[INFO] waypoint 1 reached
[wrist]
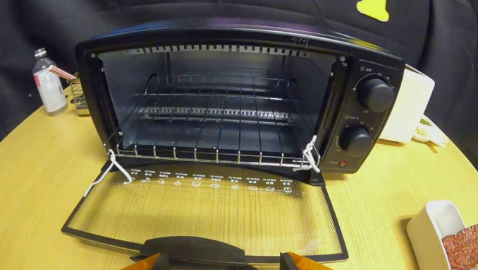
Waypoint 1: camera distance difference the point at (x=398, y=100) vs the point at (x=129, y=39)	14.9 cm
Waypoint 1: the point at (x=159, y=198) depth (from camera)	24.6 cm
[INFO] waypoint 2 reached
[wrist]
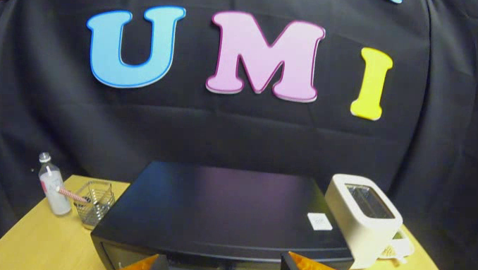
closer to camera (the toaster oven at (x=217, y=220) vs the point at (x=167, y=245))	The point at (x=167, y=245)
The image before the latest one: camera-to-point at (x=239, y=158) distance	27.0 cm
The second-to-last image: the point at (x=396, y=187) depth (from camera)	26.9 cm
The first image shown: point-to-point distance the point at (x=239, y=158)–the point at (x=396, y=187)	23.1 cm
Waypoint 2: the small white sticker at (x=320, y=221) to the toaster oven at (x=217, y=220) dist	13.5 cm
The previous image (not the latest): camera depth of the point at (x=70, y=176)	27.0 cm
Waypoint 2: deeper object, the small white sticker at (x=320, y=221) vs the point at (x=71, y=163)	The point at (x=71, y=163)
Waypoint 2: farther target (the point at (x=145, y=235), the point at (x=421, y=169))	The point at (x=421, y=169)
